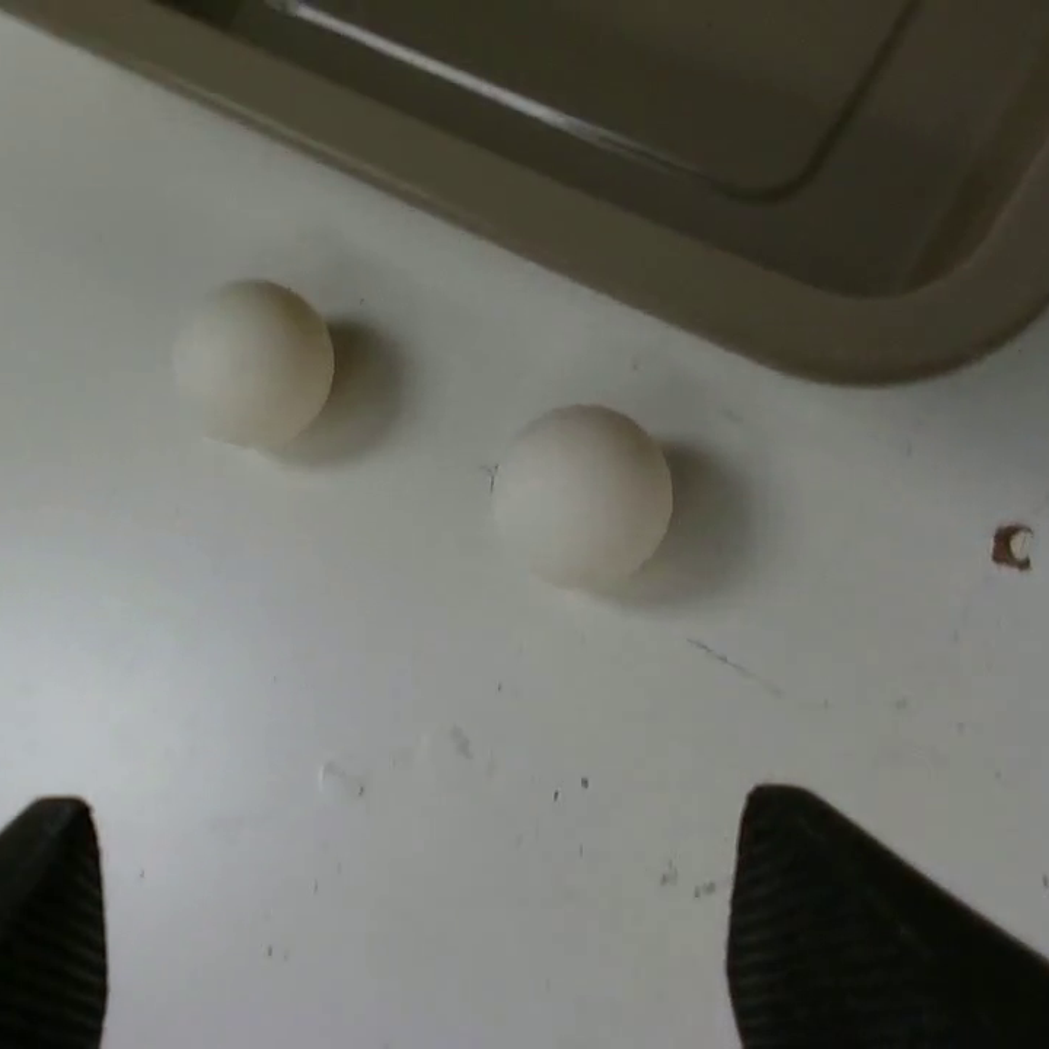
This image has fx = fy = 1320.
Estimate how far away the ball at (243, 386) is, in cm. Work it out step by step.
True span: about 4.0 cm
Opposite edges: (217, 439), (290, 292)
Apparent span = sqrt((290 - 217)^2 + (439 - 292)^2) = 164 px
Depth = focal length * true span / apparent span = 1320 * 4.0 / 164 = 32.2 cm
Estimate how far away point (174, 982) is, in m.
0.31
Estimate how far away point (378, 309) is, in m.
0.35
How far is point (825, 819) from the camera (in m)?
0.11
